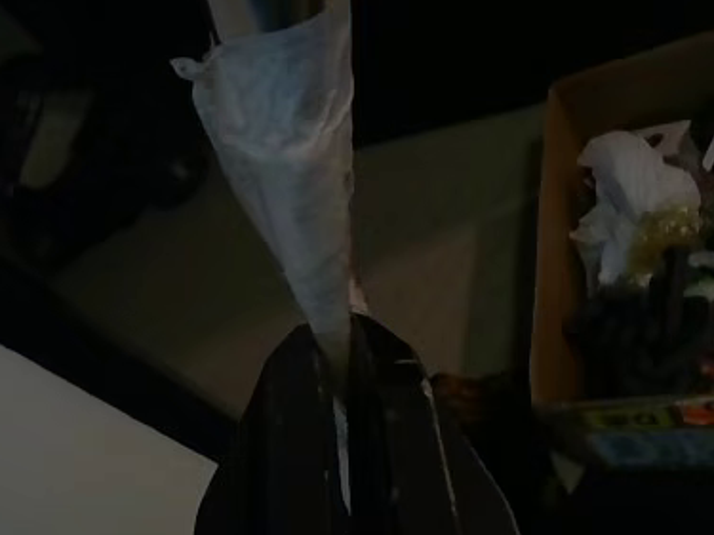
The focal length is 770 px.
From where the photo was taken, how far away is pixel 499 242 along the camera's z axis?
0.952 m

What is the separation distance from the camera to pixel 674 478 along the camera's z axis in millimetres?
726

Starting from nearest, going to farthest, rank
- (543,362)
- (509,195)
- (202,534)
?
(202,534)
(543,362)
(509,195)

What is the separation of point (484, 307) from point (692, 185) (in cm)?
26.3

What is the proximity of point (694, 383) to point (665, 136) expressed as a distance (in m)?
0.286

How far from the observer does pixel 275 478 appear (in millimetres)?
73

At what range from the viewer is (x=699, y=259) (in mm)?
721

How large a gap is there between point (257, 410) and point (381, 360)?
0.016m

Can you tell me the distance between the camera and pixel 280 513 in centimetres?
7.0

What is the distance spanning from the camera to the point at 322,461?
0.247 ft

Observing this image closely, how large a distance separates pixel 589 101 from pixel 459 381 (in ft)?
1.126

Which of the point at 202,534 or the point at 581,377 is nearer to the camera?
the point at 202,534

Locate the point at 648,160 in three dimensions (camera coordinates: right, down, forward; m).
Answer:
(0.283, -0.104, 0.771)

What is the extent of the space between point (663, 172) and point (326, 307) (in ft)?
2.439

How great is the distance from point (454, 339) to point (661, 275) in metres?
0.261

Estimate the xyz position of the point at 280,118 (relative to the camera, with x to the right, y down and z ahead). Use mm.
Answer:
(-8, -15, 75)

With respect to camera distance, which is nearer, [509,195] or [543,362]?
[543,362]

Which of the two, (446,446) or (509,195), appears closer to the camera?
(446,446)

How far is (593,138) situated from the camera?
0.894 metres

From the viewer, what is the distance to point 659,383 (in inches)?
27.13

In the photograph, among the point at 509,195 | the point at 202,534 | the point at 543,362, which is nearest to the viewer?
the point at 202,534

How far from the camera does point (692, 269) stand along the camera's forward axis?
2.364 ft

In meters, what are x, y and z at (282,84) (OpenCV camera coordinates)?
(-0.007, -0.018, 0.074)
